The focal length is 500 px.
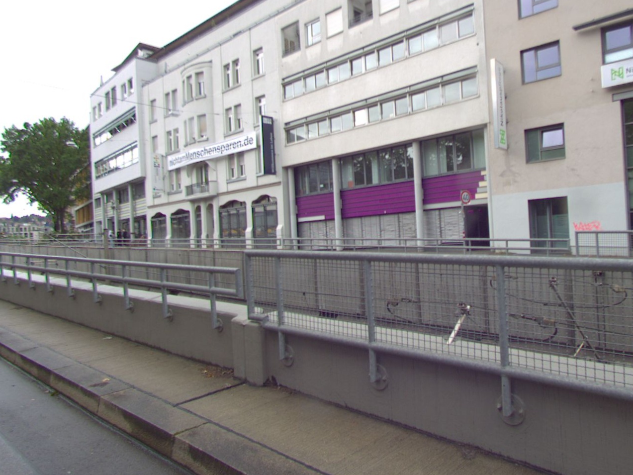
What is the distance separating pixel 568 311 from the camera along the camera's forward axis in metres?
10.00

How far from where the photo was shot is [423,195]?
27.2m

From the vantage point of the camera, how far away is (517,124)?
880 inches

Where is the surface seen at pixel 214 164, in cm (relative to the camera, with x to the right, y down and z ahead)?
(-809, -570, 4099)

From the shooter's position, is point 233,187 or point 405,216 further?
point 233,187

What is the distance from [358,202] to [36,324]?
78.8ft

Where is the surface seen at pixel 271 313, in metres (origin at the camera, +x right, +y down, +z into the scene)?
(-1.53, 2.58, 17.55)

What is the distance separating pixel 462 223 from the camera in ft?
84.3

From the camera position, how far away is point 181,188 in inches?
1794

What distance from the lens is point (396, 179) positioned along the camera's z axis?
102 ft

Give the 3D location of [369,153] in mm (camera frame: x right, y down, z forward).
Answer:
(3329, -5020, 30315)

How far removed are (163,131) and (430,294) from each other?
3998 centimetres

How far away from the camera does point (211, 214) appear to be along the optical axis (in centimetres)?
4262

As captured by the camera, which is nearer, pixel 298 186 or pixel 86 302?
pixel 86 302

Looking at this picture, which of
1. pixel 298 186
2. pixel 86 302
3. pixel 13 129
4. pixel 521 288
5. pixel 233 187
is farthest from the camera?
pixel 13 129

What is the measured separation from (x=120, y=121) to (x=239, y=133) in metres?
21.5

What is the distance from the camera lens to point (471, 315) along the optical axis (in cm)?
1165

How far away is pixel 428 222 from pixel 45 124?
7501 cm

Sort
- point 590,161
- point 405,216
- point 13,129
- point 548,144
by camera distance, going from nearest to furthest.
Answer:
point 590,161
point 548,144
point 405,216
point 13,129

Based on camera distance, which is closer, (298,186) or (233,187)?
(298,186)

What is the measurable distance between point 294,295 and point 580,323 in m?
9.60

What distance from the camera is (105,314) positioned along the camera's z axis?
271 inches

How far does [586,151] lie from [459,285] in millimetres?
12610
